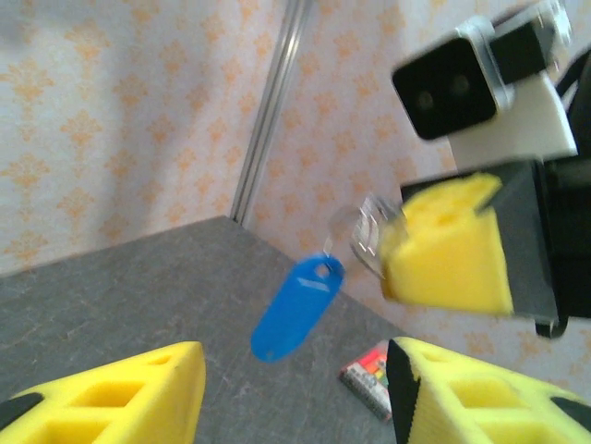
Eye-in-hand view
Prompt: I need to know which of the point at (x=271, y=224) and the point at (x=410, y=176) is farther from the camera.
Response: point at (x=271, y=224)

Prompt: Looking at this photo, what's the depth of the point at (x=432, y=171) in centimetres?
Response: 70.2

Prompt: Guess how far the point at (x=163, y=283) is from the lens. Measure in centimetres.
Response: 63.1

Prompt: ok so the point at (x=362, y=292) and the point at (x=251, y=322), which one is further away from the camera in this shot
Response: point at (x=362, y=292)

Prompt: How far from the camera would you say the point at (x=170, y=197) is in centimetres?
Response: 75.5

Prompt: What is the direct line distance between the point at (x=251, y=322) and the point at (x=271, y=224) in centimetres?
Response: 35.8

